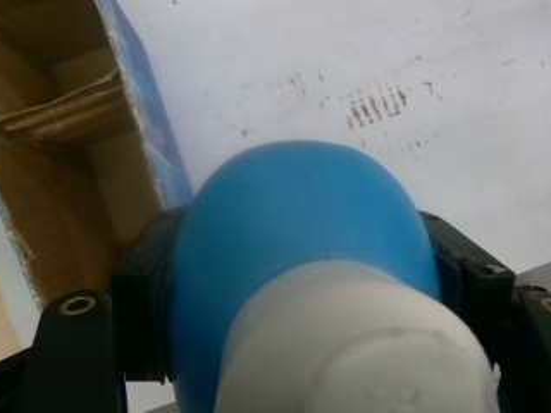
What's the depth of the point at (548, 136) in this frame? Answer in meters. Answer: 0.448m or so.
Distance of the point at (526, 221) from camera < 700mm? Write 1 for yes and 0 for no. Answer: 1
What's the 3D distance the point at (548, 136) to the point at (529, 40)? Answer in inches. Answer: Approximately 4.4in.
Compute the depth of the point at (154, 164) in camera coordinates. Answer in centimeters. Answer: 23.6cm or so.
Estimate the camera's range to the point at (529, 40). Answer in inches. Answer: Depth: 17.3in.
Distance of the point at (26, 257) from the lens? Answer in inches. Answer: Somewhere near 9.2in.
